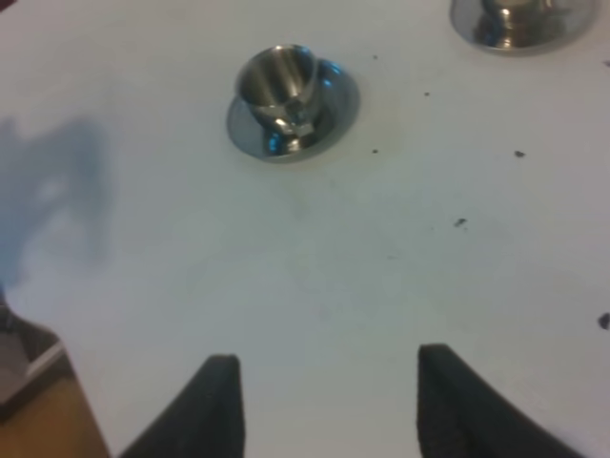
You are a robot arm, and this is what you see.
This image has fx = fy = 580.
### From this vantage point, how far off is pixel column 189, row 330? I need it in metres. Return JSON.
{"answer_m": 0.36}

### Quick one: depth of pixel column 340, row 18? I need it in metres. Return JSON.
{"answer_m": 0.47}

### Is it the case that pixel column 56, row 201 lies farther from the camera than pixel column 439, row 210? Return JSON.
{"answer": true}

